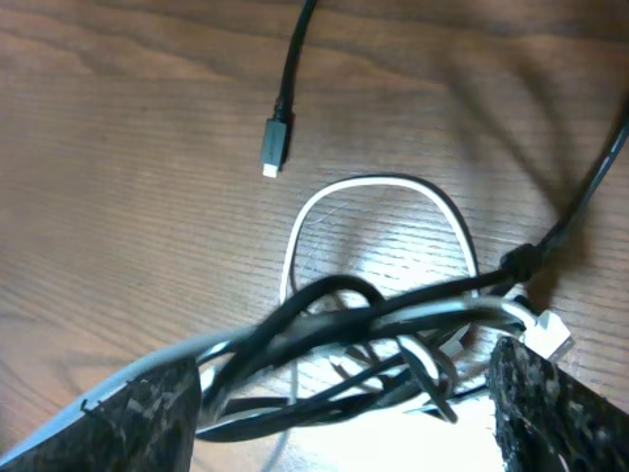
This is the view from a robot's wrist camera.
Next, the distance between pixel (218, 249) and pixel (147, 232). Use centimeters. Format: JSON
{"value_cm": 5.2}
camera to pixel (201, 49) distance pls
Use centimeters. Format: JSON
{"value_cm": 21.1}
From the camera's point of view, is pixel (71, 390) more than 26 centimetres away? Format: JSON
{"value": true}
How far is pixel (509, 155) away from pixel (201, 49), in centimeters? Format: JSON
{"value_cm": 15.3}
please estimate depth for pixel (163, 264)
Use centimeters. Format: JSON
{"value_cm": 25.9}
For pixel (509, 155) and pixel (218, 249), whose distance to the camera is larger? Format: JSON
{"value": "pixel (218, 249)"}
which is nearer, pixel (22, 438) or pixel (147, 232)
Format: JSON
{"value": "pixel (147, 232)"}
